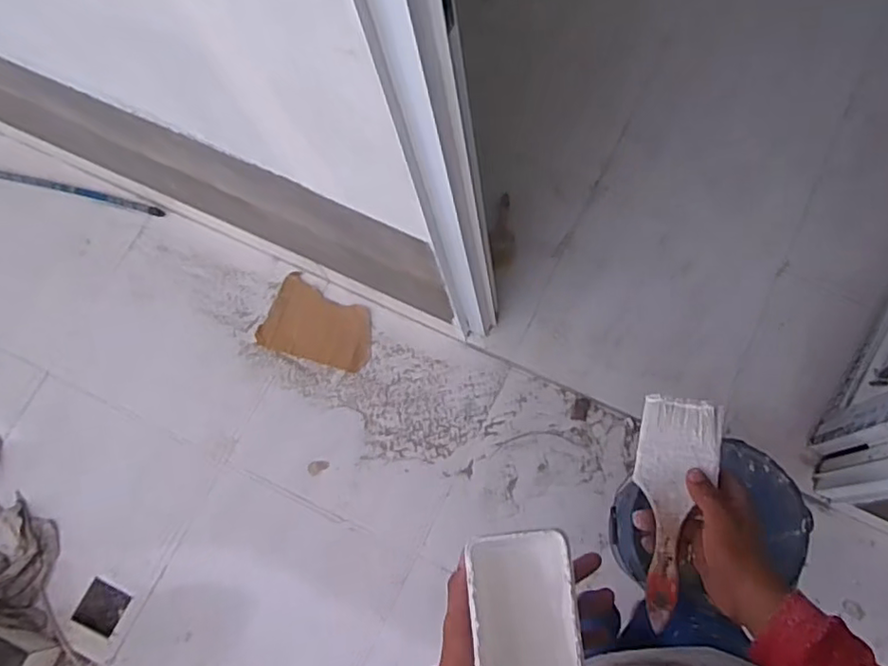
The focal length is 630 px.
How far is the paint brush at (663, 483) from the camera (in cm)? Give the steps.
Edge pixels: (690, 401), (655, 631)
Physical span across the view ≈ 21.3 cm
Span in pixels = sqrt((690 - 655)^2 + (631 - 401)^2) = 233 px
Distance = focal length * physical span / span in pixels = 630 * 21.3 / 233 = 57.6 cm
